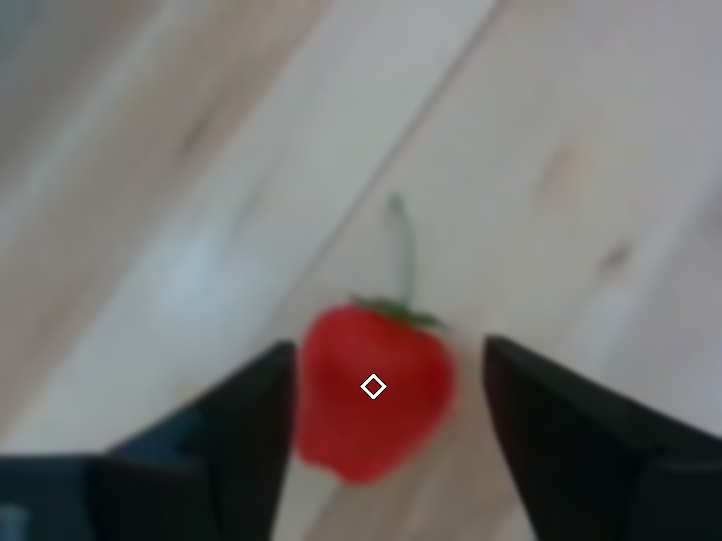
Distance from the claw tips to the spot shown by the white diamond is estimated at 2 cm.
